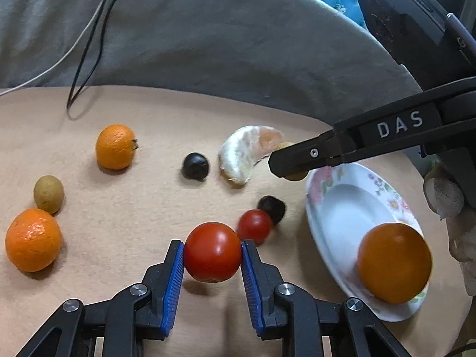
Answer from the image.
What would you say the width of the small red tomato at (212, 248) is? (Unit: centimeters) 2.9
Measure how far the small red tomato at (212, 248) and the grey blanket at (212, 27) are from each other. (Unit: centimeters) 25.2
